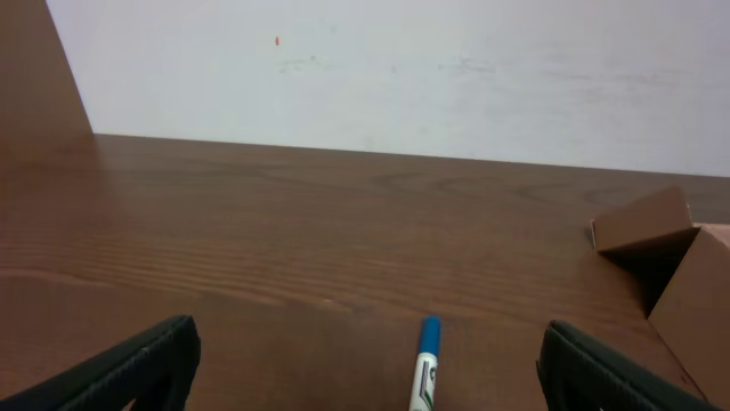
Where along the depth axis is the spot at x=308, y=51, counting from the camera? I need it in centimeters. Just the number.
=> 56.2
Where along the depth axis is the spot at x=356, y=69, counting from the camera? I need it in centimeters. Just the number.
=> 56.4
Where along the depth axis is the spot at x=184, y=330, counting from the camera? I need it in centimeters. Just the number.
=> 8.9
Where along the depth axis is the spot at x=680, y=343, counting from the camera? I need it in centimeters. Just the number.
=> 28.2
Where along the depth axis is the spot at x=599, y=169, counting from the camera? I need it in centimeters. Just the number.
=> 59.5
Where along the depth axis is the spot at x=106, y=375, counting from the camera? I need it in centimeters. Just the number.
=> 6.5
